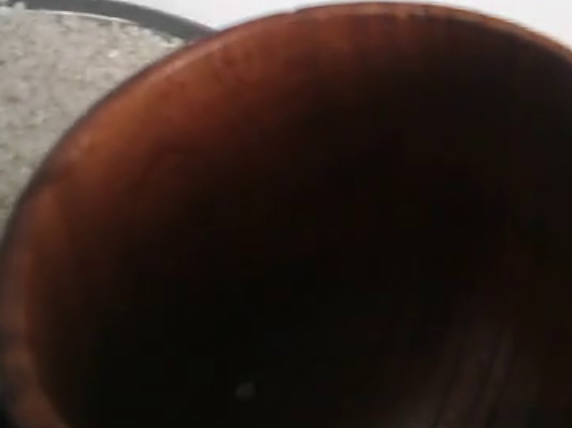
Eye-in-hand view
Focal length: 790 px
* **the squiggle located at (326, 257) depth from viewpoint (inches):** Not in view
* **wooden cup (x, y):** (350, 301)
